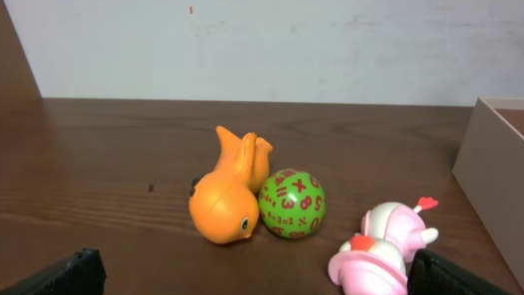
Judging by the image, which way, down or up, should the green ball go to reach the pink-and-white toy near <365, 267>?
Answer: down
Is the green ball narrow enough for the fingers, given they open to 3.9 inches?
Answer: yes
Which way, left or right, should the pink-and-white toy near <365, 267> be dragged across the image to reach the orange toy near <222, 203>?
Answer: left
